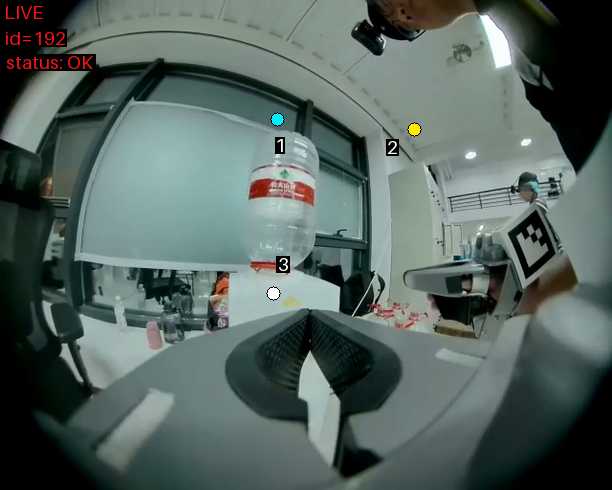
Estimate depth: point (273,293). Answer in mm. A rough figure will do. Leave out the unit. 301
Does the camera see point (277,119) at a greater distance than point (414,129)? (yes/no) No
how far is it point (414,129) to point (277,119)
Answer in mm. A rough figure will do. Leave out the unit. 2015
